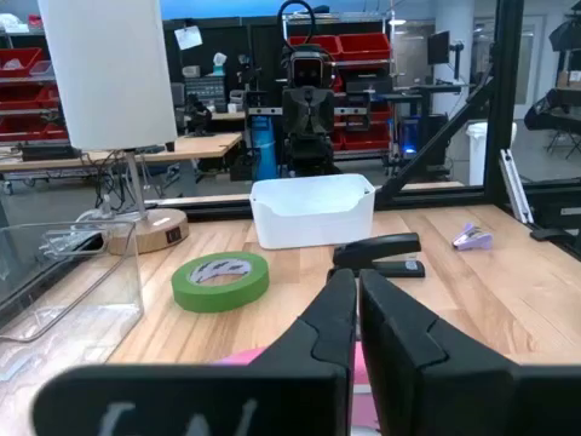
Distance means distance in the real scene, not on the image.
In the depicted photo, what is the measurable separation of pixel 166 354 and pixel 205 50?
4.888 meters

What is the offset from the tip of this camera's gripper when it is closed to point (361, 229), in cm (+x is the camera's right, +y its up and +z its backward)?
(9.3, 0.2, -50.3)

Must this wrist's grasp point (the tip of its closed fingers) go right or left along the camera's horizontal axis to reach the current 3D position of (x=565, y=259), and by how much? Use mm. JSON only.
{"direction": "right", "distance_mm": 358}

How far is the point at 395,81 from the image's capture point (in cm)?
429.3

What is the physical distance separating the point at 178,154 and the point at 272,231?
1568 mm

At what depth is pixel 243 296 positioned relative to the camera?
468 mm

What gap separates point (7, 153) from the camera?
7.677 ft

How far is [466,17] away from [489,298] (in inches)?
180.18

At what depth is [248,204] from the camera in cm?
80.9

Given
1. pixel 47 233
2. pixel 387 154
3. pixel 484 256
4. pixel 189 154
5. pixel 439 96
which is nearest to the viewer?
pixel 484 256

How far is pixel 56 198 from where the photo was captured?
151.79 inches

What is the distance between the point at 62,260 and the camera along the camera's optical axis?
24.27 inches

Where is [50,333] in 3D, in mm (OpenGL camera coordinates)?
(-263, -128, -450)

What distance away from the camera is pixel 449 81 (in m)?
3.925

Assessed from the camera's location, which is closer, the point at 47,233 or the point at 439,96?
the point at 47,233

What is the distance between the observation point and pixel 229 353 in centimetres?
38.8

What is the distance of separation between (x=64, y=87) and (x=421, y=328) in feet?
2.120

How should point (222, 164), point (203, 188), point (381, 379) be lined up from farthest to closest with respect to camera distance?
point (203, 188) → point (222, 164) → point (381, 379)

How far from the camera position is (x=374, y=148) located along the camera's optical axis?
4.524 metres

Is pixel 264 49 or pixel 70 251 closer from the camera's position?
pixel 70 251

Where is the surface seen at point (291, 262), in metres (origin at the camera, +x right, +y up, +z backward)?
(0.002, -0.064, -0.572)

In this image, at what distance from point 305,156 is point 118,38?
0.335m

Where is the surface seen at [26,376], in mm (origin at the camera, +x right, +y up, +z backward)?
(-248, -149, -386)

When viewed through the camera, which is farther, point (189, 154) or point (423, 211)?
point (189, 154)

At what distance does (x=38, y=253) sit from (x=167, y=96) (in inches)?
12.02

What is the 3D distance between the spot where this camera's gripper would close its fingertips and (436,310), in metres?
0.355

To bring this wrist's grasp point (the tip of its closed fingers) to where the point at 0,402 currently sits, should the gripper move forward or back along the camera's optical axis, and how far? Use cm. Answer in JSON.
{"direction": "forward", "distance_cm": 24.8}
